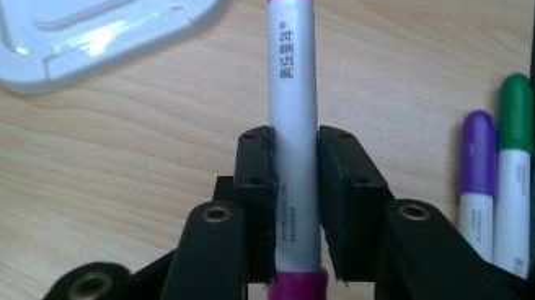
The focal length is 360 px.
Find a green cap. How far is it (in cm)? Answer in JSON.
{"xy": [516, 100], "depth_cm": 18.7}
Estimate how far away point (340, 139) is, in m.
0.095
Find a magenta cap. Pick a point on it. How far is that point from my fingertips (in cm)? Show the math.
Where the fingertips would meet: at (293, 151), depth ≈ 11.2 cm
Magenta cap: at (297, 291), depth ≈ 9.0 cm
Forward = object depth - fingertip depth = 9.0 - 11.2 = -2.2 cm
Right of the fingertips ≈ -0.1 cm
Down from the fingertips ≈ 3.5 cm
Total distance = sqrt(forward^2 + right^2 + down^2) = sqrt((-2.2)^2 + (-0.1)^2 + 3.5^2) = 4.1 cm
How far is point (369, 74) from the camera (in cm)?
21.4
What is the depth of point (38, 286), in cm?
18.2
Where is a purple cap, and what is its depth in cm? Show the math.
Position in the image: (478, 155)
Opposite edges: (477, 111), (477, 191)
Span in pixels = 191 - 111 = 80 px
Actual span ≈ 4.3 cm
Depth = focal length * actual span / span in pixels = 360 * 4.3 / 80 = 19.4 cm
